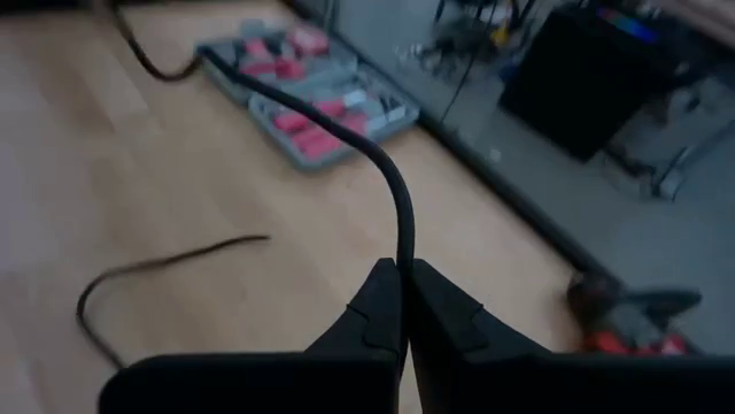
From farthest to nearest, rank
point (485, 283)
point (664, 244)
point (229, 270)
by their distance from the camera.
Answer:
point (664, 244) > point (485, 283) > point (229, 270)

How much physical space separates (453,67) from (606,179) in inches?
45.24

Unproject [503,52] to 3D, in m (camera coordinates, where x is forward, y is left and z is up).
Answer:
(2.536, -0.911, 1.074)

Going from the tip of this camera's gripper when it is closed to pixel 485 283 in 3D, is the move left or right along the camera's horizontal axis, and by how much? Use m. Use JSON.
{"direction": "right", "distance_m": 0.113}

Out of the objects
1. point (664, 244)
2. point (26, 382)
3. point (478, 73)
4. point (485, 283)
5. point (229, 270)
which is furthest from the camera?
point (478, 73)

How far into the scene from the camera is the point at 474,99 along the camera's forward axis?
222.9 cm

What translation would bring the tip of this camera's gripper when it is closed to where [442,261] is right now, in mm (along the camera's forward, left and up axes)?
(296, -68, -39)

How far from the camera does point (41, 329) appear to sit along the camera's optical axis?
0.273 m

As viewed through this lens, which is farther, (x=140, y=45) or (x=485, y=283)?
(x=140, y=45)

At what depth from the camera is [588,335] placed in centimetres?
38.1

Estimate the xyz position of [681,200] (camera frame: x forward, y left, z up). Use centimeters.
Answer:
(210.7, -178.0, 4.9)

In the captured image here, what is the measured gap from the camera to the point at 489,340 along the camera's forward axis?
6.0 centimetres

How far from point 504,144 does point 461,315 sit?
2.113 m

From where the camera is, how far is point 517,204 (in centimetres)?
48.0

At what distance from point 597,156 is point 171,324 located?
7.966ft

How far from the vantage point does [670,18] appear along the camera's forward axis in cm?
196.7

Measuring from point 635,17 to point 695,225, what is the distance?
1.195m

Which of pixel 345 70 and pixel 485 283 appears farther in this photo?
pixel 345 70

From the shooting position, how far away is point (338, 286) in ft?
1.167

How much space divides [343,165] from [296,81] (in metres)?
0.143

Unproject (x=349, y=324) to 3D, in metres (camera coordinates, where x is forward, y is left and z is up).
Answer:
(0.065, 0.004, -0.020)

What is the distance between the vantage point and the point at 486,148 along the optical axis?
1.951 m

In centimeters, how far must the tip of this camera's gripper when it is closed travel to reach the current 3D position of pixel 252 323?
24.6

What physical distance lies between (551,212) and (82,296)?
1.833 m

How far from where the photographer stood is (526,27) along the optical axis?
2624mm

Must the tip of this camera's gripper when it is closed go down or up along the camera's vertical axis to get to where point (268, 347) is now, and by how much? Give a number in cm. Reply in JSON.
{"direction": "down", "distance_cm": 9.6}

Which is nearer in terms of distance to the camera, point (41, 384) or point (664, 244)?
point (41, 384)
